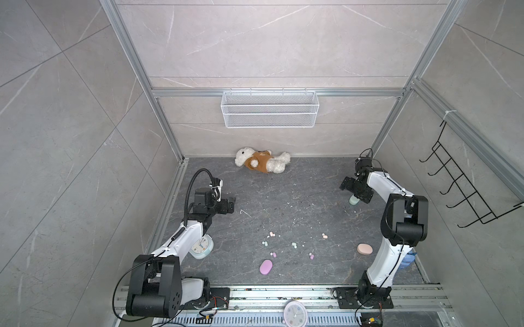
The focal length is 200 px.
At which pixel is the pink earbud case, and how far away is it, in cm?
(362, 248), 85.6 cm
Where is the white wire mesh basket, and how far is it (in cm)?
(249, 112), 95.8 cm
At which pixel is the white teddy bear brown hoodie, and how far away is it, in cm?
(263, 160), 109.2 cm
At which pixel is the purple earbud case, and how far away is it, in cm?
(266, 266), 80.8 cm
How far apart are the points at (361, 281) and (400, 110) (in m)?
0.84
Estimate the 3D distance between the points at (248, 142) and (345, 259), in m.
0.78
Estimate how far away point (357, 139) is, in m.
1.18
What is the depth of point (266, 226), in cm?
94.2
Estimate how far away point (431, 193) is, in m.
0.83
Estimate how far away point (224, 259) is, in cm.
84.7
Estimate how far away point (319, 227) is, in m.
0.94
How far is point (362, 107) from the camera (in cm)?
101.8
